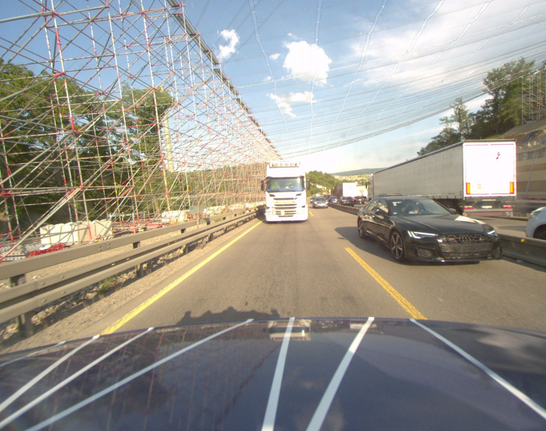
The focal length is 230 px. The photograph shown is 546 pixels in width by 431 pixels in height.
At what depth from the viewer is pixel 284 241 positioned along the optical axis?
28.9 ft

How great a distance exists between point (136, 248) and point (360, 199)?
36.6 m

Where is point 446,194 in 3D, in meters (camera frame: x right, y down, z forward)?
(9.71, -1.13, 12.14)

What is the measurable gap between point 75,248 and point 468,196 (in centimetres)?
1726

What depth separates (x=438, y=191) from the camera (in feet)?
42.4

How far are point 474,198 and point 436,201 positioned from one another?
107 inches

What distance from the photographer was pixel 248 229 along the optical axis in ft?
41.6

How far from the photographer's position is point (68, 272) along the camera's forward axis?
140 inches

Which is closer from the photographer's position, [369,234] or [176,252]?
[176,252]

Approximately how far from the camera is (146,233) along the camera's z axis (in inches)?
556

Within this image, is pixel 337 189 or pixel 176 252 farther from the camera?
pixel 337 189

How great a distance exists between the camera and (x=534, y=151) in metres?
48.4

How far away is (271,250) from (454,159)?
11115 millimetres

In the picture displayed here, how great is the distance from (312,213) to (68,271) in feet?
65.1

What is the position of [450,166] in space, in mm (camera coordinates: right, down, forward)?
(9621, -2618, 11672)

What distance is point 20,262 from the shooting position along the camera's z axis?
7834 millimetres

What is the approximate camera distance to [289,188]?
15163mm

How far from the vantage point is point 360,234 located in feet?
26.7

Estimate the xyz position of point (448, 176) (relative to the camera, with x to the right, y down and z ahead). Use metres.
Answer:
(9.69, -2.10, 11.93)

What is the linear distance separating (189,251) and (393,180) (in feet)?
59.1

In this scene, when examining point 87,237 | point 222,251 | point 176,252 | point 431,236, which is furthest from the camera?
point 87,237

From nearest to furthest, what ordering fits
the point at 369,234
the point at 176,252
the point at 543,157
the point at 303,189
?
the point at 176,252, the point at 369,234, the point at 303,189, the point at 543,157

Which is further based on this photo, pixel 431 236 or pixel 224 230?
pixel 224 230
